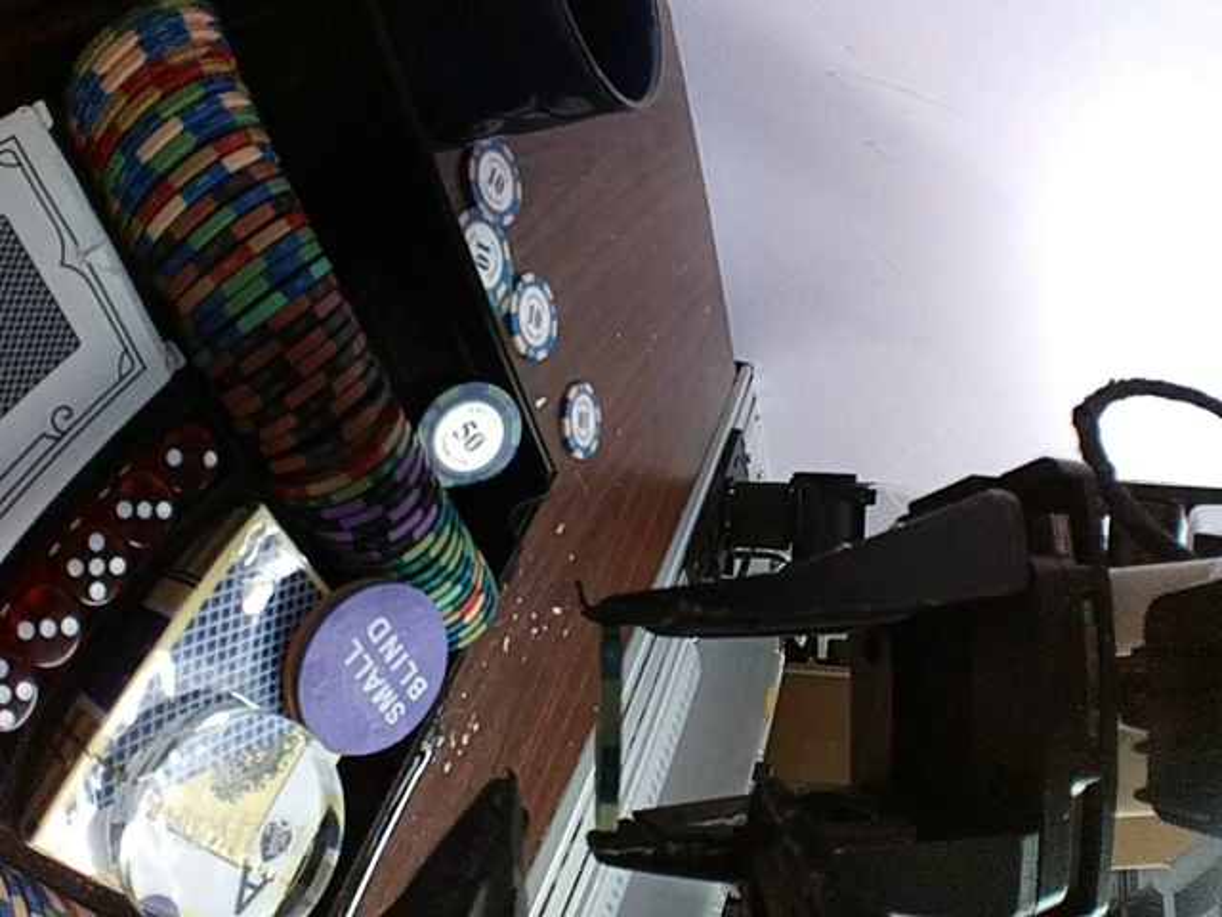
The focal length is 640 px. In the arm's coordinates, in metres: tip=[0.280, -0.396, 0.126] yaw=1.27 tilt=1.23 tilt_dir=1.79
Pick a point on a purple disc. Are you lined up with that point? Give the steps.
Purple disc: pixel (371, 673)
Going straight down, the gripper lands at: (291, 717)
Gap right in the picture ≈ 0.020 m
Gap up in the picture ≈ 0.008 m
Picture right, in the arm's axes = (cos(yaw), sin(yaw)) = (cos(1.27), sin(1.27)) = (0.296, 0.955)
Picture up, in the arm's axes = (-sin(yaw), cos(yaw)) = (-0.955, 0.296)
Move = gap right * picture right + gap up * picture up = 0.020 * (0.296, 0.955) + 0.008 * (-0.955, 0.296) = (-0.002, 0.021) m
New position = tip + move = (0.280, -0.396) + (-0.002, 0.021) = (0.278, -0.375) m
Distance to move = sqrt((-0.002)^2 + 0.021^2) = 0.021 m
Lined up (within 0.02 m)? 0.021 >= 0.02, so no
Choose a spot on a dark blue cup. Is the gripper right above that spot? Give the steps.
Dark blue cup: pixel (489, 65)
Going straight down, the gripper lands at: (291, 717)
Gap right in the picture ≈ 0.026 m
Gap up in the picture ≈ 0.169 m
Picture right, in the arm's axes = (cos(yaw), sin(yaw)) = (cos(1.27), sin(1.27)) = (0.296, 0.955)
Picture up, in the arm's axes = (-sin(yaw), cos(yaw)) = (-0.955, 0.296)
Move = gap right * picture right + gap up * picture up = 0.026 * (0.296, 0.955) + 0.169 * (-0.955, 0.296) = (-0.154, 0.075) m
New position = tip + move = (0.280, -0.396) + (-0.154, 0.075) = (0.126, -0.321) m
Distance to move = sqrt((-0.154)^2 + 0.075^2) = 0.171 m
Lined up (within 0.02 m)? 0.171 >= 0.02, so no
